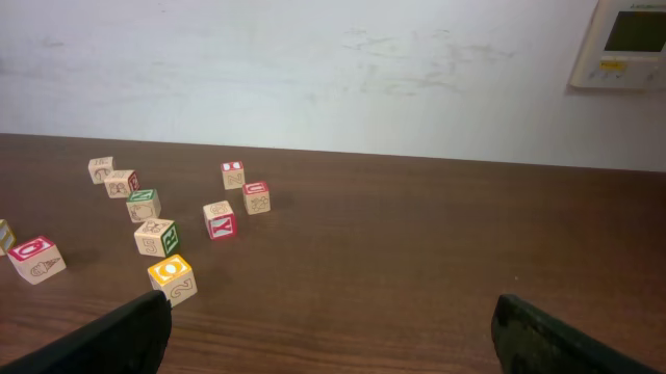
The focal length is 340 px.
Please estimate how far the pale wooden block at 170,273 lies ahead of the gripper tips along its pointing axis. [centimeters]
Answer:
17.0
gripper pushed 40 cm where it points... still short of the butterfly cube at 156,235? (Y/N)
Answer:
N
Relative to the hand, does the pale wooden block at 170,273 fall on the left or right?
Answer:
left
does the gripper need to shift left to line up with the butterfly cube at 156,235
(Y/N)
Answer:
Y
